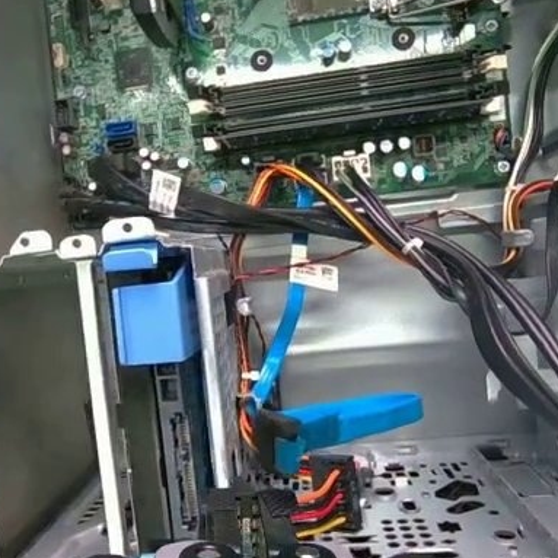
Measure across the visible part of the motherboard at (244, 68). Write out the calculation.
Actual size: about 24.1 cm
Edges: (54, 68), (504, 68)
Apparent size = 504 - 54 = 450 px
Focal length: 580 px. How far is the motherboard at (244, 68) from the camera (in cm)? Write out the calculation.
Distance = focal length * actual size / apparent size = 580 * 24.1 / 450 = 31.1 cm
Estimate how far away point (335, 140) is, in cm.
30.8
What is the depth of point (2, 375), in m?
0.239
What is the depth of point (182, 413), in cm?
19.4
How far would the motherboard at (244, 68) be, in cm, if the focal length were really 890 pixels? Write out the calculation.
Distance = focal length * actual size / apparent size = 890 * 24.1 / 450 = 47.7 cm
